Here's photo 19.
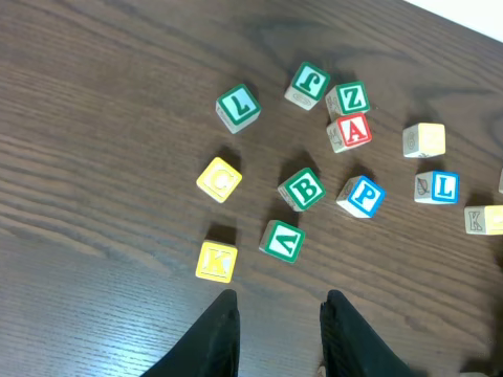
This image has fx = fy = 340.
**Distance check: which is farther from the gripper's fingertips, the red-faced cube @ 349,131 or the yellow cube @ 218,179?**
The red-faced cube.

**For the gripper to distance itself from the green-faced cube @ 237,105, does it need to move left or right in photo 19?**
Right.

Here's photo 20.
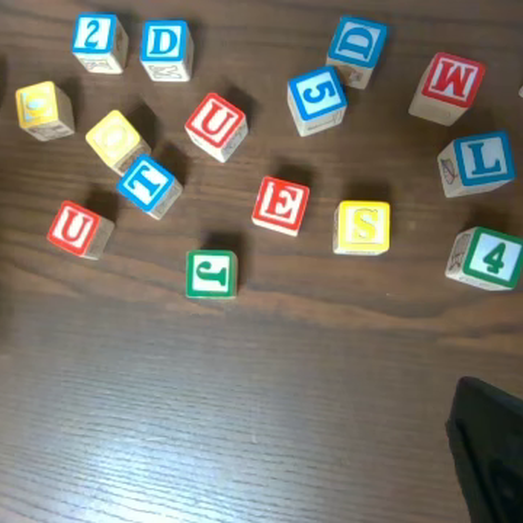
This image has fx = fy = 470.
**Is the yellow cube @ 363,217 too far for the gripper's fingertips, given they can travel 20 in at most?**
No.

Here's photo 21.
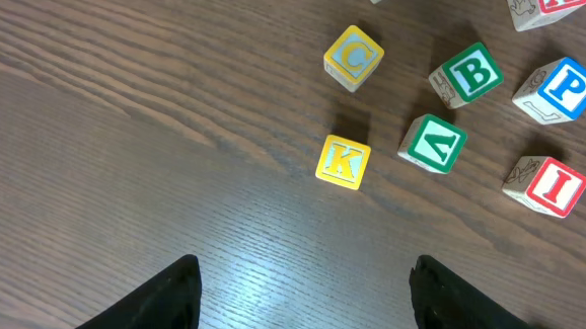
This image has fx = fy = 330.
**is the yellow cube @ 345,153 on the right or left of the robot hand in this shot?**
Right.

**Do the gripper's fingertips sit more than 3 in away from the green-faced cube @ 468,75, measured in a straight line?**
Yes.

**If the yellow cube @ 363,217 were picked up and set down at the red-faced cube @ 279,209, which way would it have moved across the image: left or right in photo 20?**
Left.

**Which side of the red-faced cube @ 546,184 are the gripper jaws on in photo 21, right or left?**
Left.

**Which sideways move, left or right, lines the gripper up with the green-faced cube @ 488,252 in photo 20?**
Right.

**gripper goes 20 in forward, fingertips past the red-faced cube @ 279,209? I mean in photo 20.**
Yes.

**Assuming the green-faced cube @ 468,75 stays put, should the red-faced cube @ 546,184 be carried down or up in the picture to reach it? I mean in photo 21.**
Up.

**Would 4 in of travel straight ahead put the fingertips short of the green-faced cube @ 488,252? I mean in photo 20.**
Yes.

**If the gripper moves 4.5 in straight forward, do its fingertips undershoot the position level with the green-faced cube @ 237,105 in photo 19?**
Yes.

